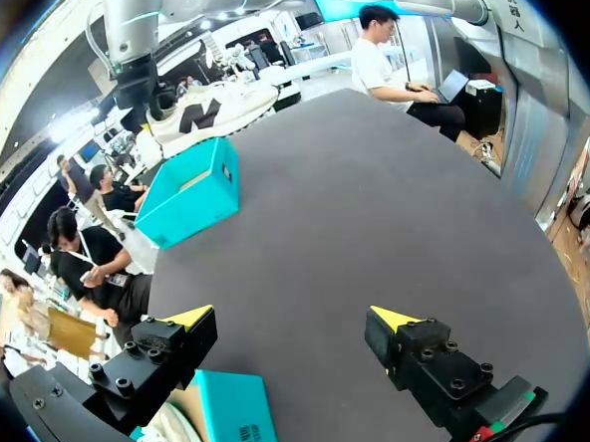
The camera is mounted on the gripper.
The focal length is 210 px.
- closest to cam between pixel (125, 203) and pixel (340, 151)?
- In the comparison between pixel (125, 203) and pixel (340, 151), the closer to the camera is pixel (340, 151).
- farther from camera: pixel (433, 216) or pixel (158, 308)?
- Comparing pixel (433, 216) with pixel (158, 308), the object at greater depth is pixel (158, 308).
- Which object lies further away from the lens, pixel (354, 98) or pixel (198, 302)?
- Between pixel (354, 98) and pixel (198, 302), the one lying at greater depth is pixel (354, 98).
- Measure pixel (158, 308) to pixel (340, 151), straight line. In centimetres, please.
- Pixel (340, 151) lies at a distance from pixel (158, 308) of about 66 centimeters.
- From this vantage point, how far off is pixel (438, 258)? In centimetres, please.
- The camera sees pixel (438, 258) at a depth of 30 centimeters.
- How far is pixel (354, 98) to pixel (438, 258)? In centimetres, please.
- Pixel (354, 98) and pixel (438, 258) sit about 83 centimeters from each other.
